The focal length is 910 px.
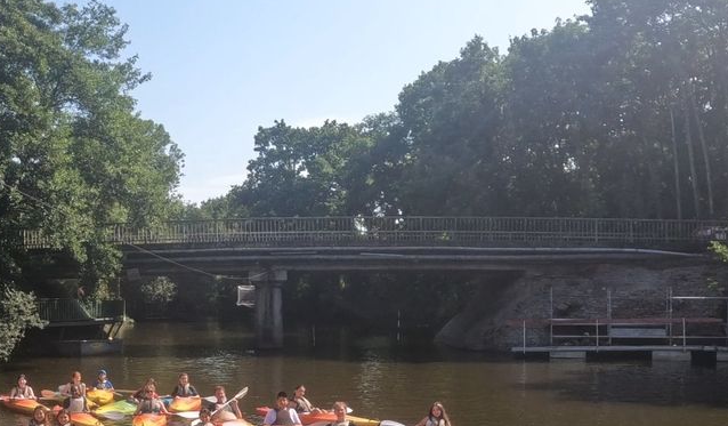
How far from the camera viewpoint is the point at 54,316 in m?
40.8

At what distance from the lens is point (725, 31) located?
46729 mm

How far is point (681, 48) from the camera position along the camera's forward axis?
46880mm

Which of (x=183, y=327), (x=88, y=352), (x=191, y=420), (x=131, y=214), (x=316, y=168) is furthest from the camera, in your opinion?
(x=316, y=168)

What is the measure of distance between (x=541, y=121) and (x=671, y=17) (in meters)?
8.07

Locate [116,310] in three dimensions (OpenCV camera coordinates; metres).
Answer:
(-13.14, 5.15, 47.36)

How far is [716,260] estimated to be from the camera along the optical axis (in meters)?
39.9

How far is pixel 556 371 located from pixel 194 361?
585 inches

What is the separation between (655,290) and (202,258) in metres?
19.6

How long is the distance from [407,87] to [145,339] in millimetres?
26424

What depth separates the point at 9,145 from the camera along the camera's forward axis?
30408mm

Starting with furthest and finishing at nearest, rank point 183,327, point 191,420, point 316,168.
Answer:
point 316,168 → point 183,327 → point 191,420

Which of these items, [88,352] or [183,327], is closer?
[88,352]

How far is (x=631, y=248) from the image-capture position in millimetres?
41134

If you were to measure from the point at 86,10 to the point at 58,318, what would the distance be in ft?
49.2

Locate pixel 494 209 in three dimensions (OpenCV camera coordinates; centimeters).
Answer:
(721, -16, 5142)

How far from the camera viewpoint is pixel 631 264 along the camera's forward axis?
40688 mm

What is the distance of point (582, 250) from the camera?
132 feet

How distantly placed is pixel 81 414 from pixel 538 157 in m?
36.1

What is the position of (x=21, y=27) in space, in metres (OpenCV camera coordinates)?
(-12.22, -6.59, 31.87)

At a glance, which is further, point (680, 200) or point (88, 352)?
point (680, 200)

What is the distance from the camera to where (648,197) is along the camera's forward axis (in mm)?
51685

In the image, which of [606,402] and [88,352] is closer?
[606,402]
